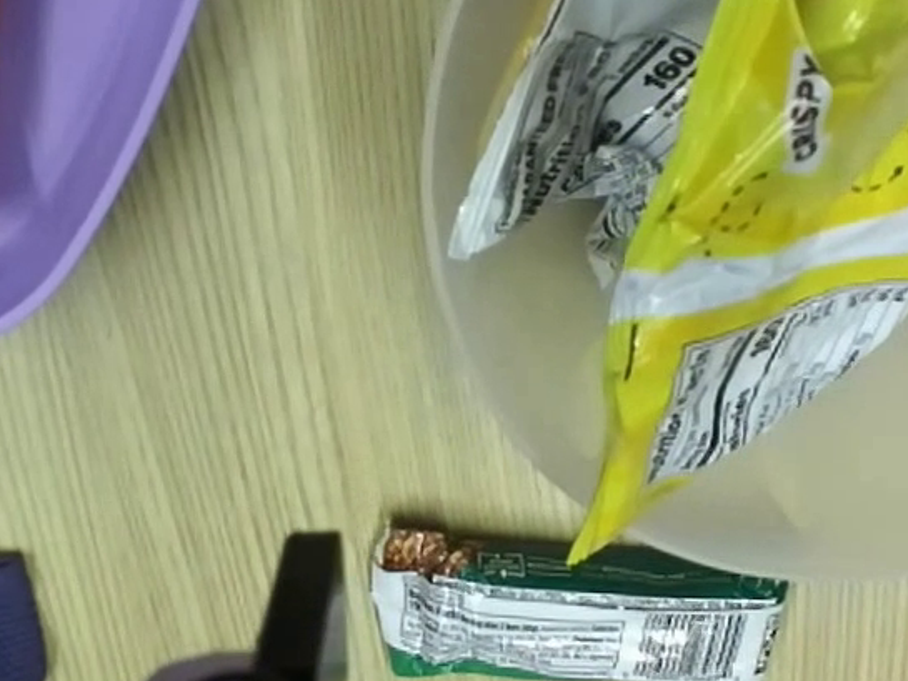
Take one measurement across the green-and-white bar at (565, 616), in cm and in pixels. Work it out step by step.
Actual size ≈ 12.6 cm
Edges: (372, 593), (773, 642)
Apparent size = √((773 - 372)² + (642 - 593)²) = 404 px
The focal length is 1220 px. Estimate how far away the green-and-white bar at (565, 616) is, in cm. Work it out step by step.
Distance = focal length × actual size / apparent size = 1220 × 12.6 / 404 = 38.0 cm
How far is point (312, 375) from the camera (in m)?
0.354
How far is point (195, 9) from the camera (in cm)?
27.8
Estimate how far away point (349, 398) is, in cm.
35.8
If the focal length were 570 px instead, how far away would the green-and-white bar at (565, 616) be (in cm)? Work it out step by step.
Distance = focal length × actual size / apparent size = 570 × 12.6 / 404 = 17.8 cm
